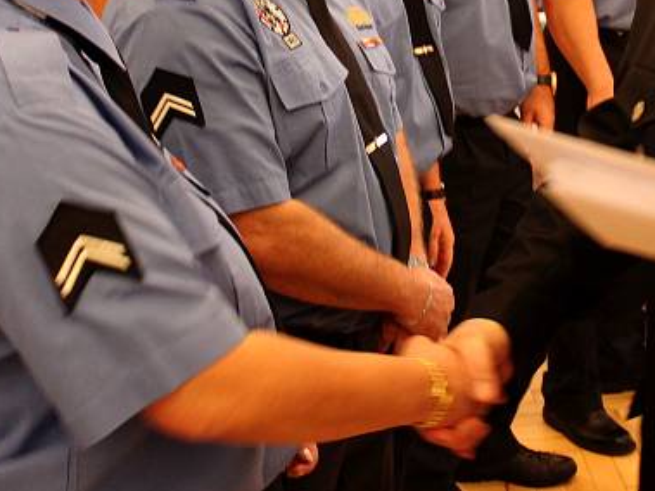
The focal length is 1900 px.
Does the uniform badge at pixel (83,249) measure less than 0.2 meters from side to side? Write 1 for yes and 0 for no. 1
How long would a straight line from the light blue uniform shirt at pixel (261,82) to the blue uniform sleeve at pixel (82,251) be? No need to be exact. Tell me briefly. Just about 0.6 meters.
Does the black trousers at pixel (476,246) or the uniform badge at pixel (83,249) sit farther from the camera? Tell me briefly. I think the black trousers.
Okay, the blue uniform sleeve at pixel (82,251) versus the light blue uniform shirt at pixel (261,82): which one's closer to the camera? Tell me briefly. The blue uniform sleeve is closest.
